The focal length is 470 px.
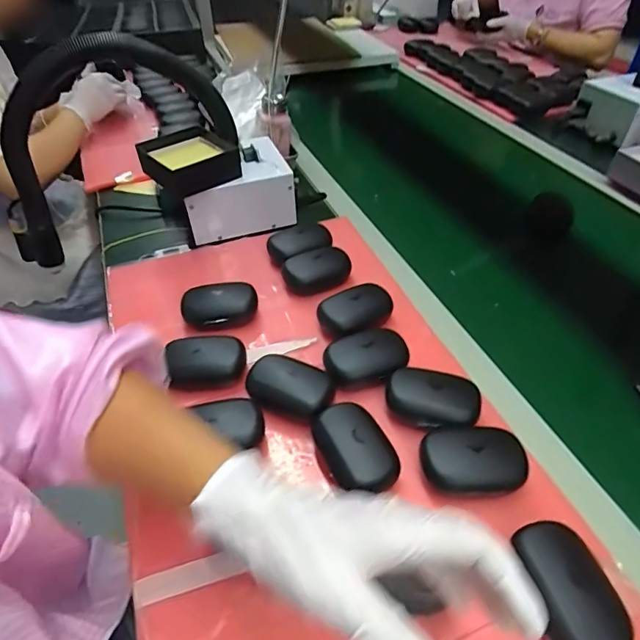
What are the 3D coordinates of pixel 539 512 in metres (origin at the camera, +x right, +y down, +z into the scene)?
(0.172, 0.150, 0.364)

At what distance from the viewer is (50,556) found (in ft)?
1.014

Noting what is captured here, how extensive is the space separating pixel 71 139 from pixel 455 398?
3.233ft

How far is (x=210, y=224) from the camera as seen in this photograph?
679 millimetres

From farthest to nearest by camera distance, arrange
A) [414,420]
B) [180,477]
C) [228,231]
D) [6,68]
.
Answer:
[6,68], [228,231], [414,420], [180,477]

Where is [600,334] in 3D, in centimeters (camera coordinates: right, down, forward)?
(71.3, 3.6, 118.2)

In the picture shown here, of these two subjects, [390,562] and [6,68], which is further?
[6,68]

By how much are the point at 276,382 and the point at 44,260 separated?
44.0cm

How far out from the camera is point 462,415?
41.5 cm

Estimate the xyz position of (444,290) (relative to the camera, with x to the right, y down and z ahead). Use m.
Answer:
(0.422, -0.101, 1.578)

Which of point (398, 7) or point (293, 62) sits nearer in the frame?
point (293, 62)

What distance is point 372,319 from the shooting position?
529 millimetres

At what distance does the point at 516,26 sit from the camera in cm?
137.7

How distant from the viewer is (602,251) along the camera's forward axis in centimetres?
115.8

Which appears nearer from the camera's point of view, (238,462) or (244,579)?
(238,462)

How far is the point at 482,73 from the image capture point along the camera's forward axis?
46.52 inches

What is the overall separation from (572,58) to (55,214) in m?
1.444

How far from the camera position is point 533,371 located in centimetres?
133.8

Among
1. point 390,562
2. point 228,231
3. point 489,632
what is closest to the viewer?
point 390,562

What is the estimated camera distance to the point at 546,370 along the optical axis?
4.325 ft

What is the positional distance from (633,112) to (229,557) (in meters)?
0.998

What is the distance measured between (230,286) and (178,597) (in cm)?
32.5

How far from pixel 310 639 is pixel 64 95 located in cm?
124.7
